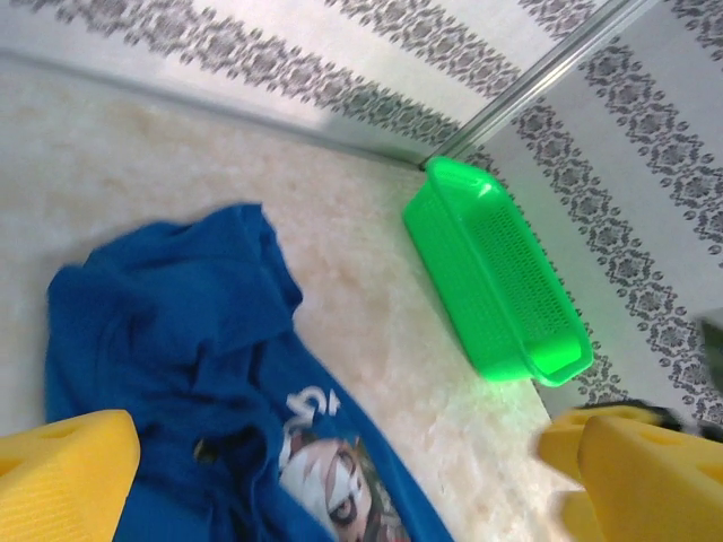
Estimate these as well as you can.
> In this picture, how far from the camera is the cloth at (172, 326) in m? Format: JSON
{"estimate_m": 0.317}
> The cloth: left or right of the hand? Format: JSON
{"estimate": "left"}
